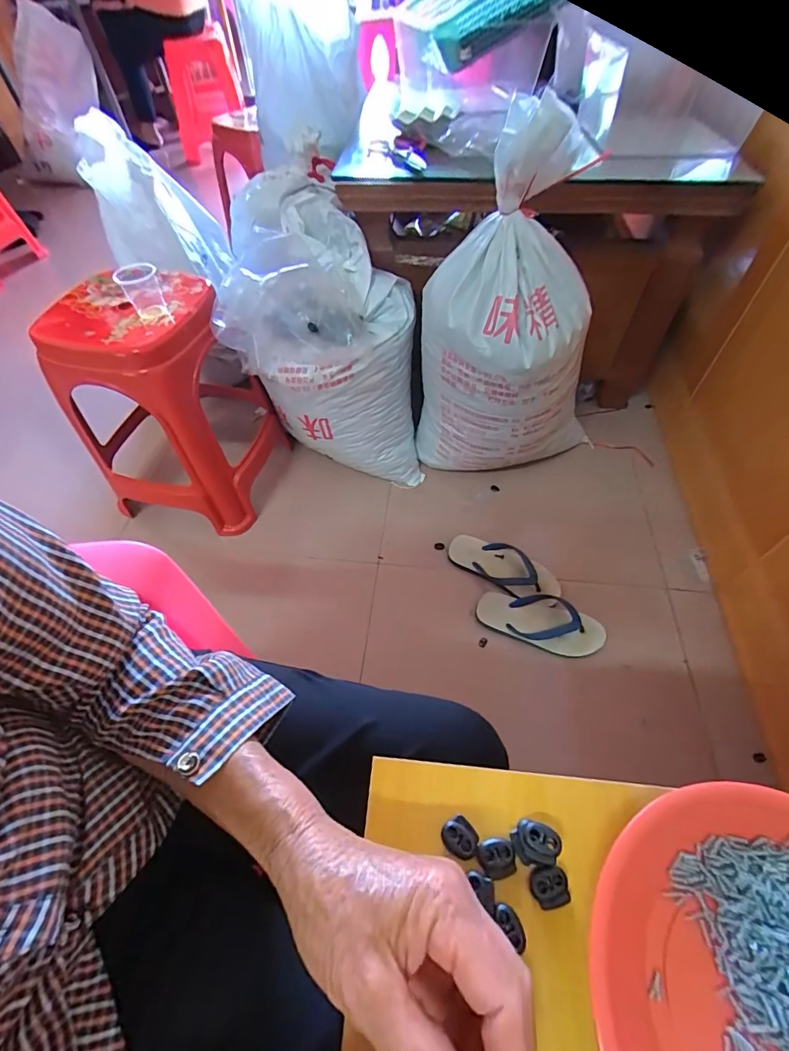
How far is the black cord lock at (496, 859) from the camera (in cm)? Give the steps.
Endpoints: (496, 837), (496, 881)
Actual size: about 2.6 cm
Size in pixels = 881 - 837 = 44 px
Focal length: about 450 px
Depth = focal length * actual size / size in pixels = 450 * 2.6 / 44 = 26.6 cm
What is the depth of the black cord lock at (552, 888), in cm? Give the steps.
Endpoints: (549, 865), (549, 911)
Actual size: about 2.6 cm
Size in pixels = 911 - 865 = 46 px
Depth = focal length * actual size / size in pixels = 450 * 2.6 / 46 = 25.4 cm
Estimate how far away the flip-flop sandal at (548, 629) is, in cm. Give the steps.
Endpoints: (482, 595), (605, 644)
Actual size: about 25.5 cm
Size in pixels = sqrt((605 - 482)^2 + (644 - 595)^2) = 132 px
Depth = focal length * actual size / size in pixels = 450 * 25.5 / 132 = 86.9 cm
